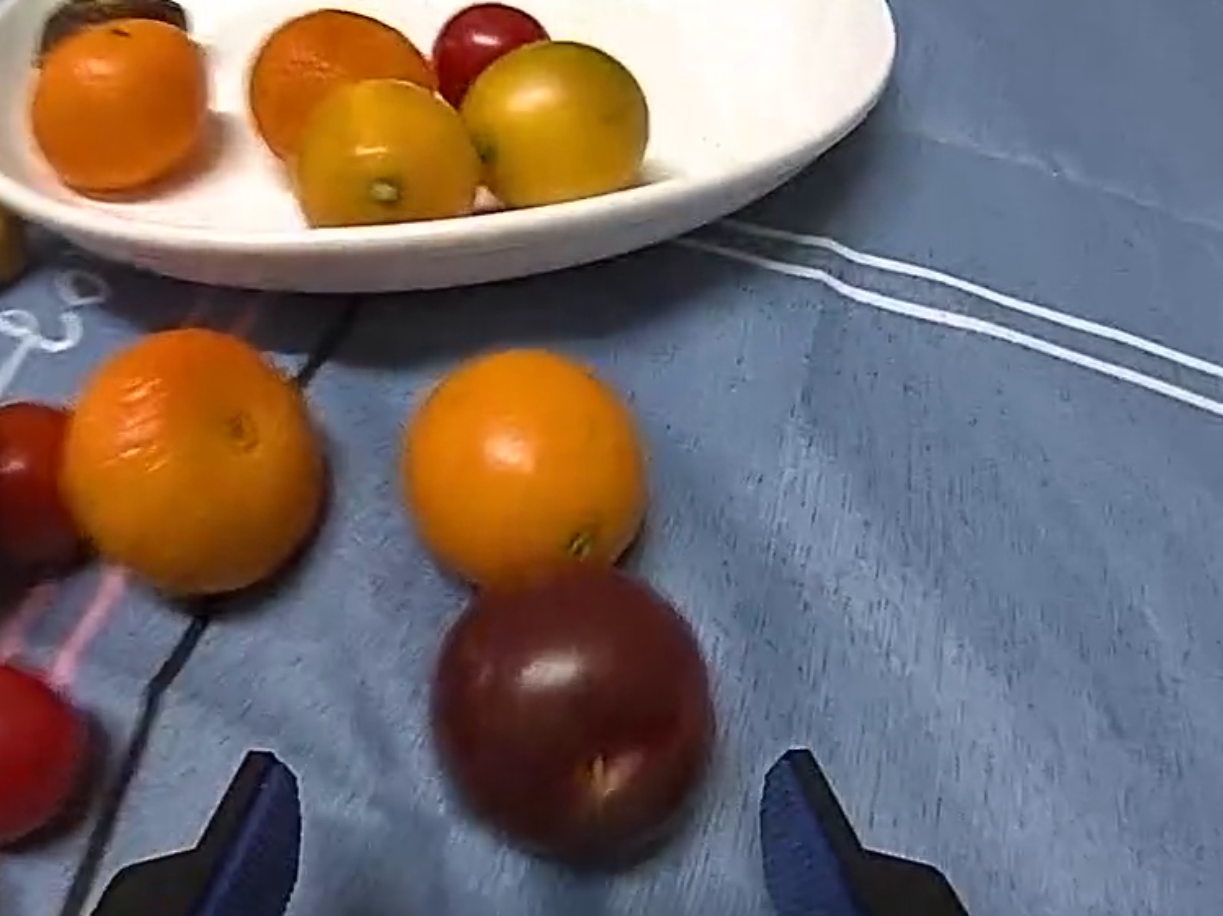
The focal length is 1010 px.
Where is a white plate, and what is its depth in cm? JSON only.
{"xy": [750, 28], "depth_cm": 26.2}
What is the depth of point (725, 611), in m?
0.161
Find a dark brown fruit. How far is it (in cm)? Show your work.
Location: (577, 720)
Endpoints: (442, 651), (703, 767)
Apparent size = sqrt((703 - 442)^2 + (767 - 651)^2) = 286 px
Physical size: about 3.6 cm
Distance from the camera = focal length * physical size / apparent size = 1010 * 3.6 / 286 = 12.7 cm
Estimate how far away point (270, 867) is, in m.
0.098
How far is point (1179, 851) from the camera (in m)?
0.130
